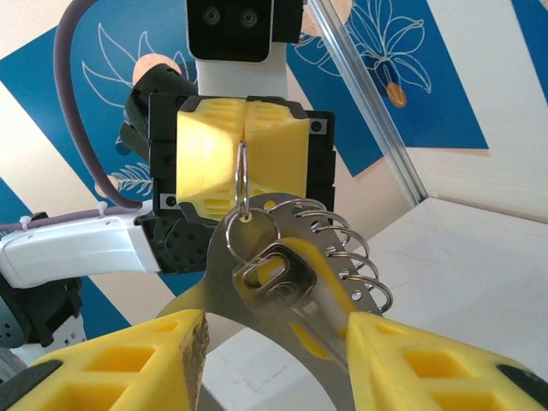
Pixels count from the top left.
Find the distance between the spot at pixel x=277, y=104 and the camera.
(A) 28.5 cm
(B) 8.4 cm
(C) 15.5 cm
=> C
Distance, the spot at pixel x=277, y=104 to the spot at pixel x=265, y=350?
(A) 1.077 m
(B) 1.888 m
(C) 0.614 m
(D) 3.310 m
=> C
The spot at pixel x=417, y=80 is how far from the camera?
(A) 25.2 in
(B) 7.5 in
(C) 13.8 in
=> A
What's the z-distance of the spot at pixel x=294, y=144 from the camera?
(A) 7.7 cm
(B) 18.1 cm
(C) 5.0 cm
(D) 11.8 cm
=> D
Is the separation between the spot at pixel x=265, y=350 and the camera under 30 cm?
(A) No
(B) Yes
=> A
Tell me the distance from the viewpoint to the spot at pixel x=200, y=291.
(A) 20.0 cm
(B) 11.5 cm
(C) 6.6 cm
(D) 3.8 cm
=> B
